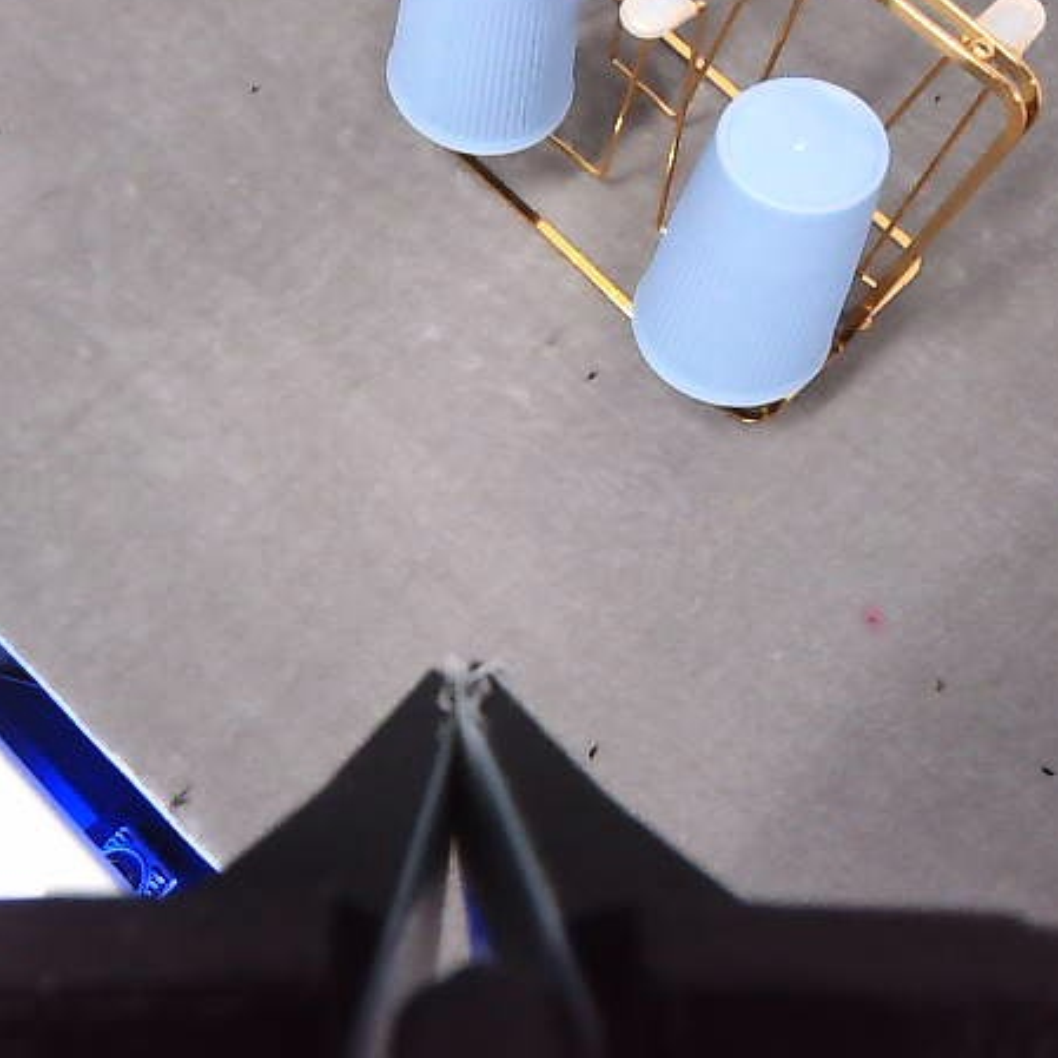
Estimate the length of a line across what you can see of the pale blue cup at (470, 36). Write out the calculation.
Real size ≈ 7.2 cm
Endpoints: (397, 31), (575, 44)
Apparent size = sqrt((575 - 397)^2 + (44 - 31)^2) = 178 px
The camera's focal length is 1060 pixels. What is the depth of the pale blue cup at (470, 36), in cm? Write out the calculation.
Depth = focal length * real size / apparent size = 1060 * 7.2 / 178 = 42.9 cm
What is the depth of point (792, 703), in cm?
43.9
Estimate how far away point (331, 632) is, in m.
0.435
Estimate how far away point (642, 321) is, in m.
0.435
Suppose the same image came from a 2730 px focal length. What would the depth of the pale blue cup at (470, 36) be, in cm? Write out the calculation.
Depth = focal length * real size / apparent size = 2730 * 7.2 / 178 = 110.4 cm
